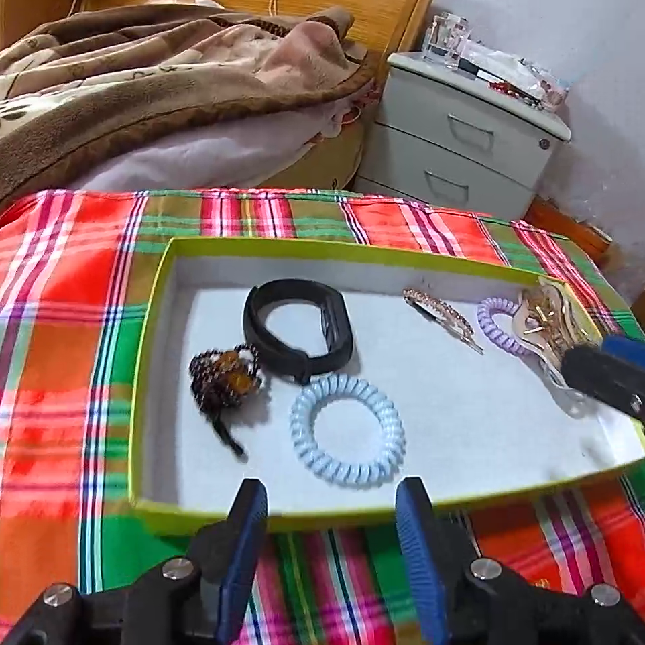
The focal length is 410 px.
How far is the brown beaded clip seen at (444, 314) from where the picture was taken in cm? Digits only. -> 25.3
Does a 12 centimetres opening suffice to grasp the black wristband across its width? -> Yes.
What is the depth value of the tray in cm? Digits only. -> 20.9
